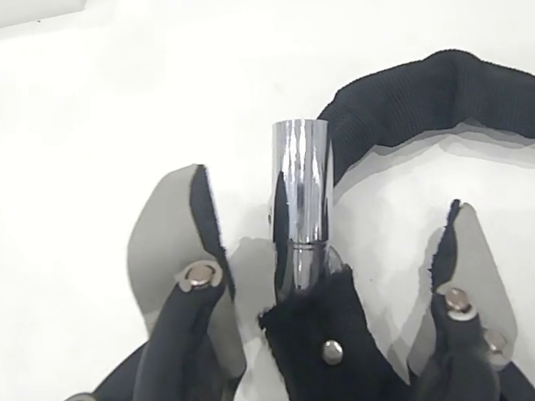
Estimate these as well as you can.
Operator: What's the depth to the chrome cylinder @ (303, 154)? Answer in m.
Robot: 0.104m.
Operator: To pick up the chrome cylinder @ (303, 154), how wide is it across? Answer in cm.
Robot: 1.7cm.
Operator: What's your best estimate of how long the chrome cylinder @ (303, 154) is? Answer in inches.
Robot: 1.8in.
